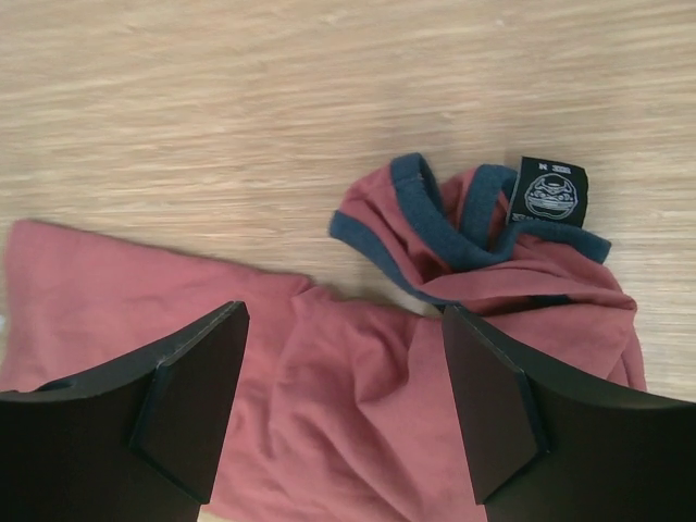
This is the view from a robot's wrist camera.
Operator: how far is the black label near (552, 193) from the spot at pixel (215, 131) in real life
No need to be exact. Use a full sentence.
Robot: The distance of the spot at pixel (215, 131) from the black label near (552, 193) is about 22 centimetres.
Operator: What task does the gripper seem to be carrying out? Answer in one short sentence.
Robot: The gripper seems to be handling a crumpled piece of fabric, perhaps to fold or pick it up.
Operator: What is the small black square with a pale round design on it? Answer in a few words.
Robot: a fabric label or tag
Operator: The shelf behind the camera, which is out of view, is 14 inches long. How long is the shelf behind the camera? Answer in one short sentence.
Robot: The shelf behind the camera is 14 inches long.
Operator: Would the spot at pixel (104, 357) be farther from the viewpoint than the black label near (552, 193)?
Robot: Yes.
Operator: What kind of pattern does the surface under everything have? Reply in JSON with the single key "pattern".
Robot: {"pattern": "wood grain"}
